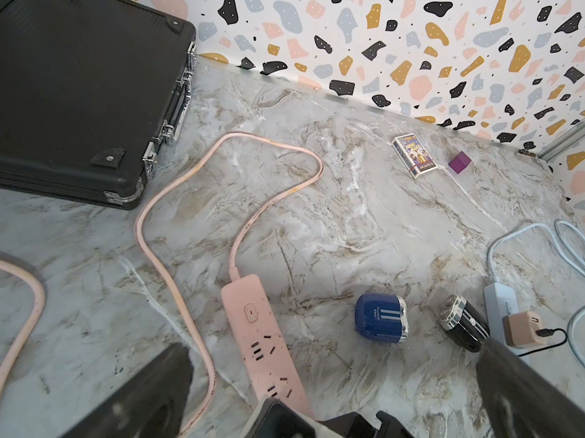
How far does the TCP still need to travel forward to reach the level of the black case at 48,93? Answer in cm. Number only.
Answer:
26.0
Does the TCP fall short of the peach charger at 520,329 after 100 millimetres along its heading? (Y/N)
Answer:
Y
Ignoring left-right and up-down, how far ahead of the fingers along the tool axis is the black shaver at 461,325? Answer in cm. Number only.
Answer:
22.0
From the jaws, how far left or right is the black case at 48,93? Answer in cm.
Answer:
left 30.8
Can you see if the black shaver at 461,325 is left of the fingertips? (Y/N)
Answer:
N
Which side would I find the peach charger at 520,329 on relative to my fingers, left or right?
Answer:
right
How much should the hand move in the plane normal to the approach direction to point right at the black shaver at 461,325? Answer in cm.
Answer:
right 18.0 / down 25.4
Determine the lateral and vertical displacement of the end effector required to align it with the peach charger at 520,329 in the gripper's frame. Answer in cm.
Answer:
right 26.5 / down 26.1
